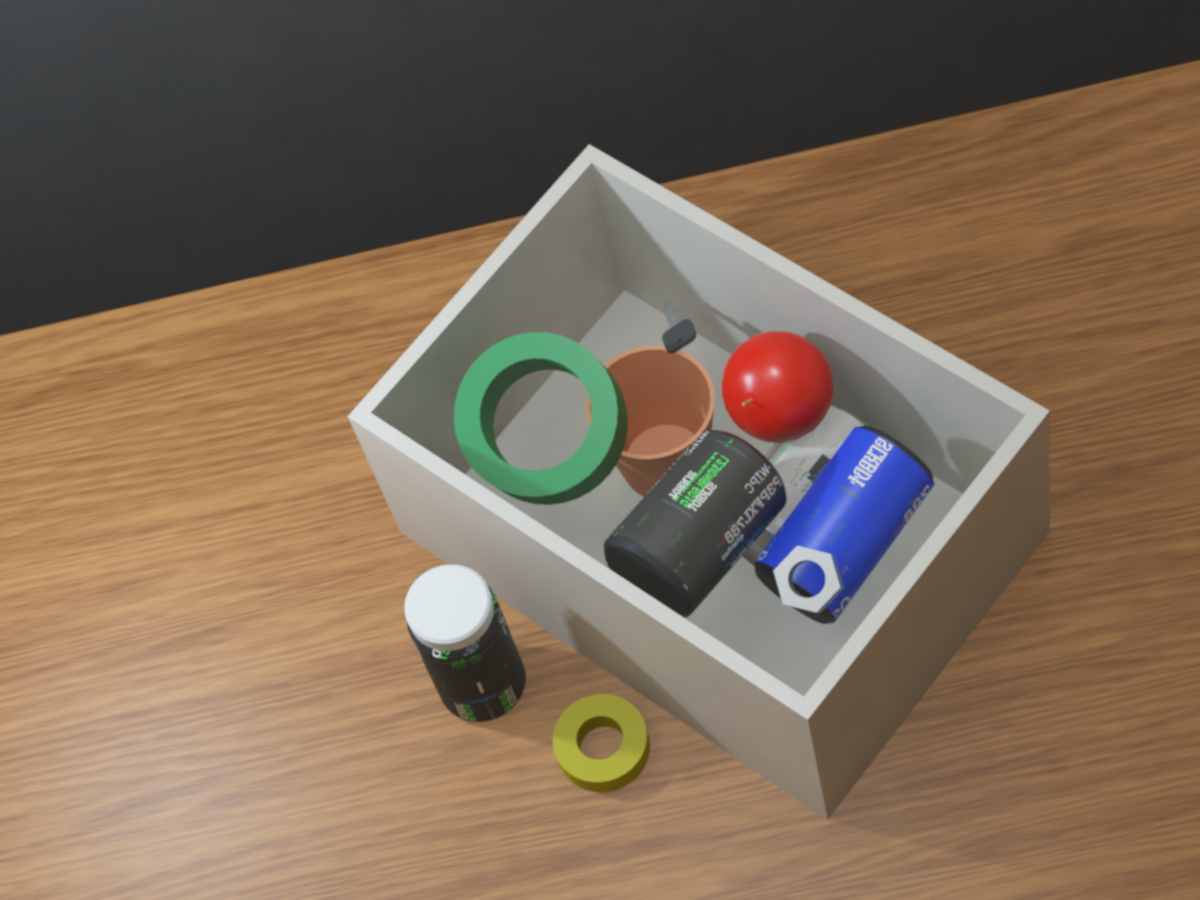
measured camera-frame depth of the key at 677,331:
1.93 m
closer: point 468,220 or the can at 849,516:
The can at 849,516
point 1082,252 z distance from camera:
2.02 m
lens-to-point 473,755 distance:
1.90 m
